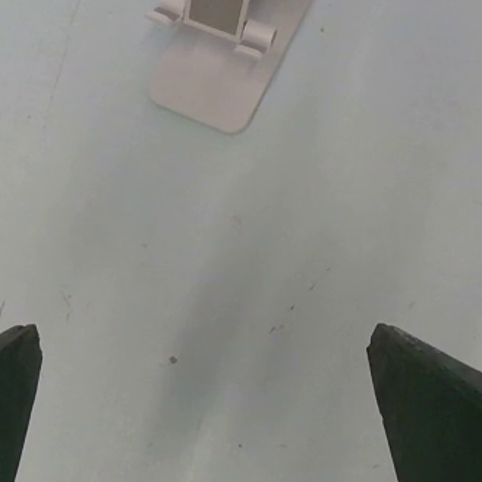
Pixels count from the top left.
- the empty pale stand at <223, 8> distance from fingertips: 8.4 in.
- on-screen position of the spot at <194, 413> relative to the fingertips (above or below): Below.
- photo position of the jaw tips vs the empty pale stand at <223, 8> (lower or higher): Lower.
